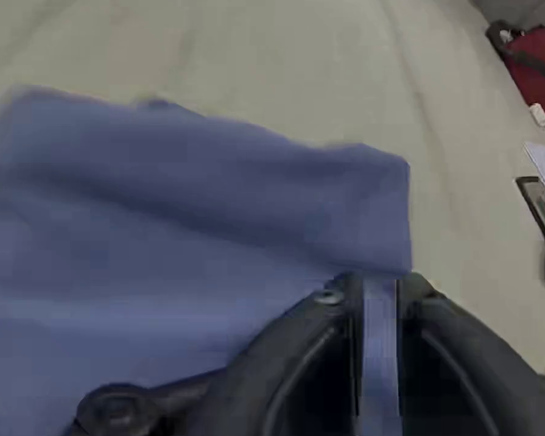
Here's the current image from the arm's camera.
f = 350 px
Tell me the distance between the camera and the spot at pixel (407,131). Approx. 12.5 inches.
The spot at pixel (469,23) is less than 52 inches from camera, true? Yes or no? Yes.
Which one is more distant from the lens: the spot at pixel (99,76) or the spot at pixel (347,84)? The spot at pixel (347,84).
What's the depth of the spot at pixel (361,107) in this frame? Approx. 11.9 inches.
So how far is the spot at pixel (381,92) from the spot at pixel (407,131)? Approx. 2.0 inches.
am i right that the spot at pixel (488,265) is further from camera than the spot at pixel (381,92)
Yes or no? No.
